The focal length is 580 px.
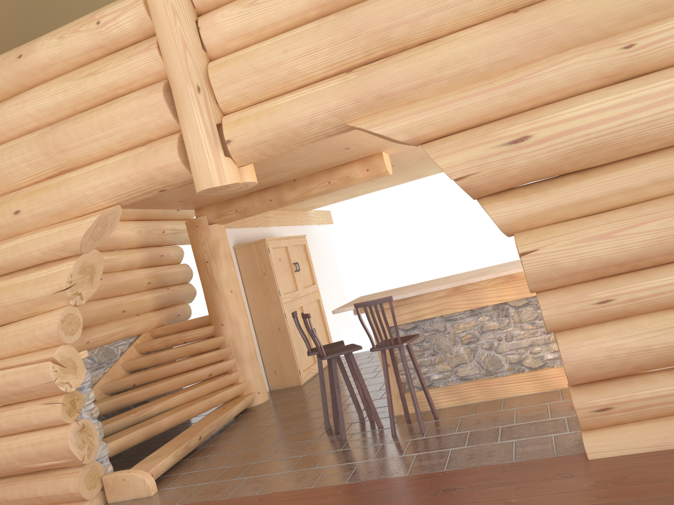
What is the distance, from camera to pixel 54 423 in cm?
554

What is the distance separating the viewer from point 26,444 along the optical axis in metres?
5.62

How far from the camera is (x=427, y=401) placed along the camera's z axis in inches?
241

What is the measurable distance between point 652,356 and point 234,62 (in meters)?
3.80

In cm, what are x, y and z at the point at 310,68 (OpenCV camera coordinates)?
(-21, -145, 462)

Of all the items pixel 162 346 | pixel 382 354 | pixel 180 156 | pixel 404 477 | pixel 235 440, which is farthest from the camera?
pixel 162 346

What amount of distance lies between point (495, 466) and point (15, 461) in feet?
14.9

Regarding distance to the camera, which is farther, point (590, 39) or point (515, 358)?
point (515, 358)

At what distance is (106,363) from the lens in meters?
8.05

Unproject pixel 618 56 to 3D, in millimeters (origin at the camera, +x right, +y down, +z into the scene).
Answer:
(1895, -1323, 3930)

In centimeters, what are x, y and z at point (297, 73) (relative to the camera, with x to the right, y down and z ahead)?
(-32, -142, 465)

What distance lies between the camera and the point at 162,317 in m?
9.20

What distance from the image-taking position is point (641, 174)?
398cm

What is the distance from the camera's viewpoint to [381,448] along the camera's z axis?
5334 millimetres

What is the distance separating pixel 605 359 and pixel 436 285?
7.65ft

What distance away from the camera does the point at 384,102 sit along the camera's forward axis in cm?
444

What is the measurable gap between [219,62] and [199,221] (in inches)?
162

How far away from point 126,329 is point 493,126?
6.26 meters

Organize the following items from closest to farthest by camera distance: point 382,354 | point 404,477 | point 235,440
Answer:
point 404,477 < point 382,354 < point 235,440

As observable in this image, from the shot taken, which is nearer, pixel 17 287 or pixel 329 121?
pixel 329 121

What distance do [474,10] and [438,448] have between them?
3498 millimetres

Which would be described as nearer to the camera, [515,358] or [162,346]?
[515,358]

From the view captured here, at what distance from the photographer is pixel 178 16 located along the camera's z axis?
15.8ft
